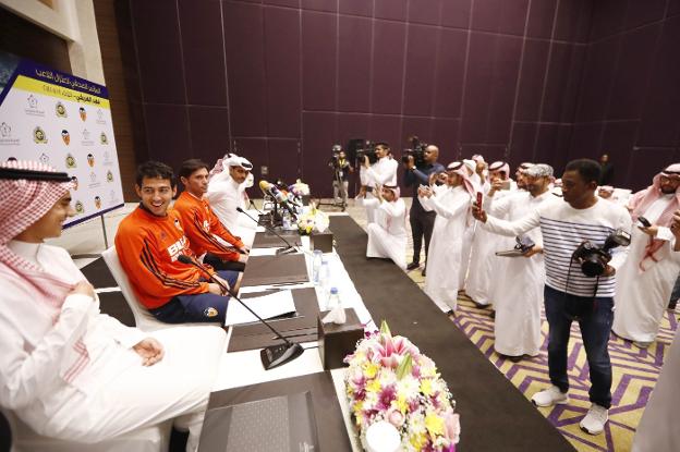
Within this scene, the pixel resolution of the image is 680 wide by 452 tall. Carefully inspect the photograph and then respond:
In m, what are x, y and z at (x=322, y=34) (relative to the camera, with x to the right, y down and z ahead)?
(-0.47, -5.05, 8.17)

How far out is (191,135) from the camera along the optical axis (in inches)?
316

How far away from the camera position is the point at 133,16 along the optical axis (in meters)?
7.12

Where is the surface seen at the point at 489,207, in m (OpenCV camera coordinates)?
(1.71, -0.21, 3.55)

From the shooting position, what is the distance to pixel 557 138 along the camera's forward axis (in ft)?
32.9

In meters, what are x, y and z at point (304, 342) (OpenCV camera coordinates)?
(-0.17, 0.56, 1.49)

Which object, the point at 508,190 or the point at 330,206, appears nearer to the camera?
the point at 508,190

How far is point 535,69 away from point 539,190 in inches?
350

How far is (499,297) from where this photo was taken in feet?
9.27

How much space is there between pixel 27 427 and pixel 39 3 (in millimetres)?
6349

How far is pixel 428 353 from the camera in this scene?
1.87 m

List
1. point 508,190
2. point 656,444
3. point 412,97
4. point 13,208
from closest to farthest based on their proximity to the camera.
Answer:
point 13,208 < point 656,444 < point 508,190 < point 412,97

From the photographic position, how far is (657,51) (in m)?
7.38

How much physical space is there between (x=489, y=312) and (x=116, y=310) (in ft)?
13.3

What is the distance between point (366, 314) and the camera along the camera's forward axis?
1.75m

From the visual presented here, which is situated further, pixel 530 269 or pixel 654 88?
pixel 654 88

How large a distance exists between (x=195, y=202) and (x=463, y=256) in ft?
10.4

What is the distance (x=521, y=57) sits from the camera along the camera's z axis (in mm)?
9305

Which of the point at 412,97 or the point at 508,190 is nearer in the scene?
the point at 508,190

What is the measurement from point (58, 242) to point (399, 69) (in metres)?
8.70

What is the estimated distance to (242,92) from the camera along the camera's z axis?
318 inches

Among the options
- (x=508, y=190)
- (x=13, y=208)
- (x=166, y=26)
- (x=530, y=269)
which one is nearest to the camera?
(x=13, y=208)

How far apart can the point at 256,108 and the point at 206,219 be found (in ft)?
20.4
